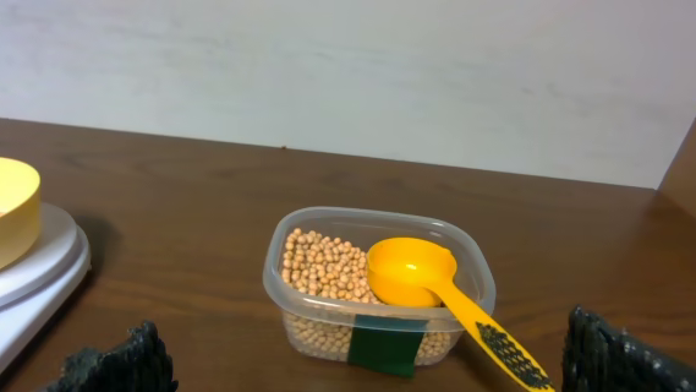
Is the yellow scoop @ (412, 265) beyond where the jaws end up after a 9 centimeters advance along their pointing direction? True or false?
True.
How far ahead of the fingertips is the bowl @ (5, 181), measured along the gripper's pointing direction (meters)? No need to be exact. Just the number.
0.22
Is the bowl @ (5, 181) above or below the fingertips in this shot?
Above.
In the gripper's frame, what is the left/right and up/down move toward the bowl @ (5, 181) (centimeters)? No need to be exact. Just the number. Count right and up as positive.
(-27, -3)
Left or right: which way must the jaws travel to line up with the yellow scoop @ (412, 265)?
right
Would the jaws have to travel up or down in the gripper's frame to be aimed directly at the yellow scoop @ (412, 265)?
down
